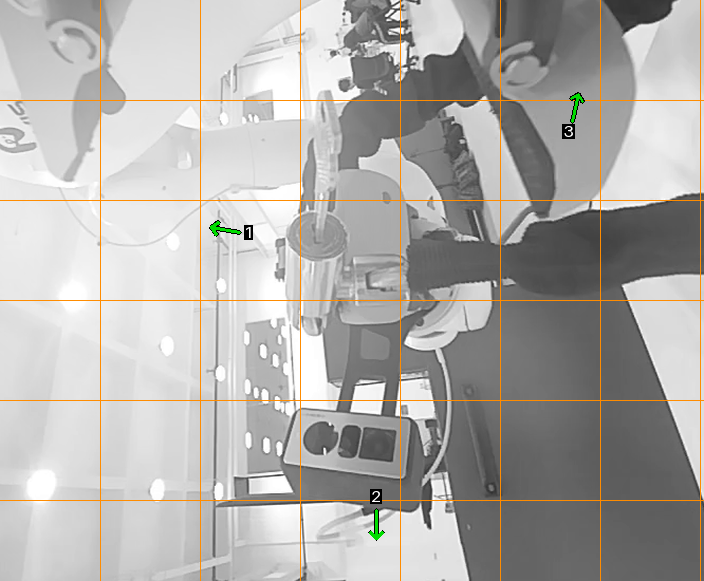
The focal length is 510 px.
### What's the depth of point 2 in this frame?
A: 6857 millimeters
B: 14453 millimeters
A

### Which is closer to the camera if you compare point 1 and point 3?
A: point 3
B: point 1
A

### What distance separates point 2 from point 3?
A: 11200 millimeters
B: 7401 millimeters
B

